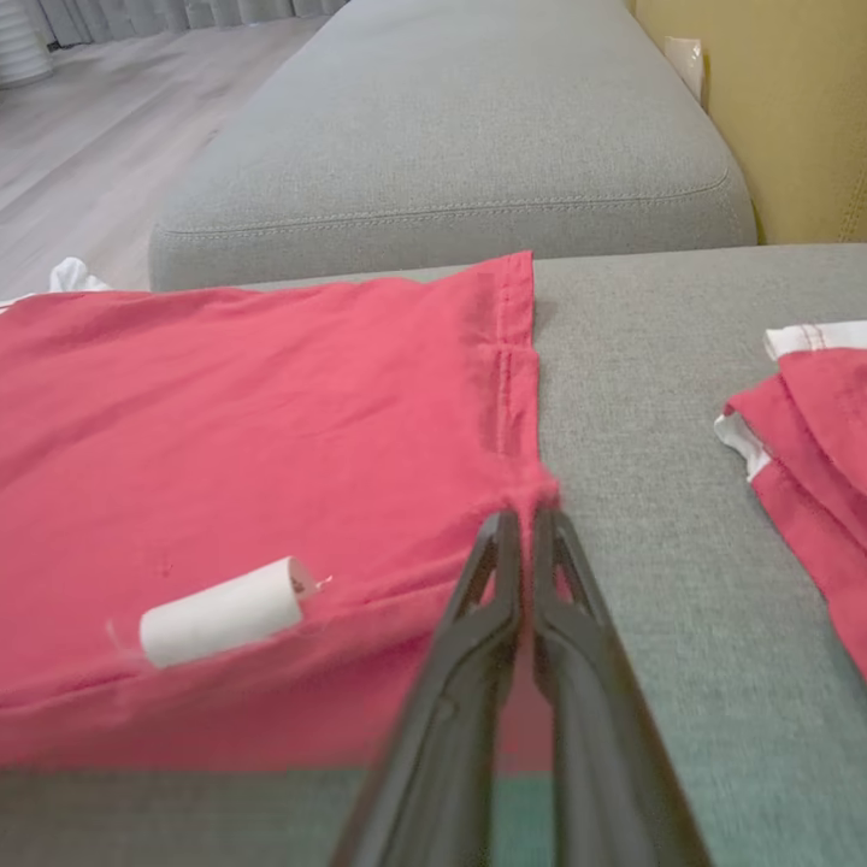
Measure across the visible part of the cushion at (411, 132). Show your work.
Physical size ≈ 48.8 cm
Edge pixels: (206, 149), (700, 110)
Apparent size = √((700 - 206)² + (149 - 110)²) = 496 px
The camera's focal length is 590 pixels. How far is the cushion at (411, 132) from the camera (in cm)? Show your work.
Depth = focal length · physical size / apparent size = 590 · 48.8 / 496 = 58.0 cm
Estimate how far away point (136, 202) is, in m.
1.424
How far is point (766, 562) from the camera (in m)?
0.184
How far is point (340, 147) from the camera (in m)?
0.528
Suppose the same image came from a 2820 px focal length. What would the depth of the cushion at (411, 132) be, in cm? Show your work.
Depth = focal length · physical size / apparent size = 2820 · 48.8 / 496 = 277.5 cm
